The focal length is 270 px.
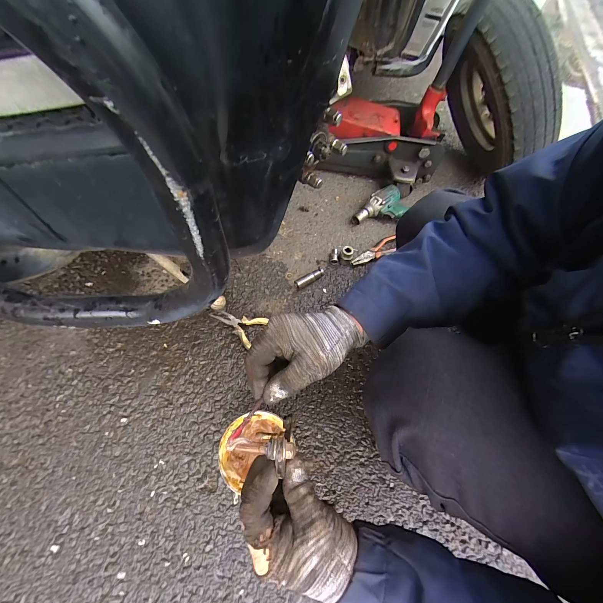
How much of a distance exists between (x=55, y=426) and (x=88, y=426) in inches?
2.46

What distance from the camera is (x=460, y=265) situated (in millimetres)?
285

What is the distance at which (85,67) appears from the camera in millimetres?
95

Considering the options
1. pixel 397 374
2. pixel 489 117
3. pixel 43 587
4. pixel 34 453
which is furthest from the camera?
pixel 489 117

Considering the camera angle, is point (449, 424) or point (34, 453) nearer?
point (449, 424)

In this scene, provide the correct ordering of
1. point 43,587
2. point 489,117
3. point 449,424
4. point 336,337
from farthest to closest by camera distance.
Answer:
1. point 489,117
2. point 43,587
3. point 336,337
4. point 449,424

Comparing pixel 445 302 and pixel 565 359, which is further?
pixel 445 302

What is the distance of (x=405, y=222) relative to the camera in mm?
460

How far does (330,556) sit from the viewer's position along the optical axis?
0.214 meters

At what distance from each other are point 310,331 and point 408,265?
0.432 feet

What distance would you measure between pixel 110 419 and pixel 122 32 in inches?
24.48

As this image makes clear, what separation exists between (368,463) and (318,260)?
0.483m

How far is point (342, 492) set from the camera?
50.0 centimetres

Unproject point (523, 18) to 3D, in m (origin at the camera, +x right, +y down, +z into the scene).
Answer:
(0.469, -0.598, 0.571)

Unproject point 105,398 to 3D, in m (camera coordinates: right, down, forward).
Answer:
(-0.392, 0.195, 0.541)

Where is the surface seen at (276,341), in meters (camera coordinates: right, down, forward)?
(-0.024, 0.038, 0.261)

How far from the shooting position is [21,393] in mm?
537

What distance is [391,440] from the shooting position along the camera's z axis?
0.737 feet

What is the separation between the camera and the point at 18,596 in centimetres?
41.1

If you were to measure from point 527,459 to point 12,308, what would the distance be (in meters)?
0.455

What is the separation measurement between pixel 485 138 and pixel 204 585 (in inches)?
53.74

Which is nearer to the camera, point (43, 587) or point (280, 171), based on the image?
point (280, 171)

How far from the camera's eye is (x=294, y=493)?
238 mm
